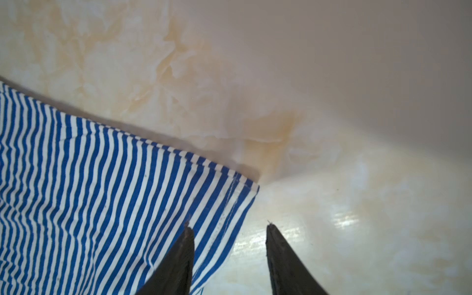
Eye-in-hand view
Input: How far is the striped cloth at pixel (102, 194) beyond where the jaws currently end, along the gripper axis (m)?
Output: About 0.051 metres
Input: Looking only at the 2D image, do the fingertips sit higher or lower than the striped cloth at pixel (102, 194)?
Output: Lower
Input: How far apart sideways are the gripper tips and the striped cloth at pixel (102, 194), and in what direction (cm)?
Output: 11.8 centimetres to the left
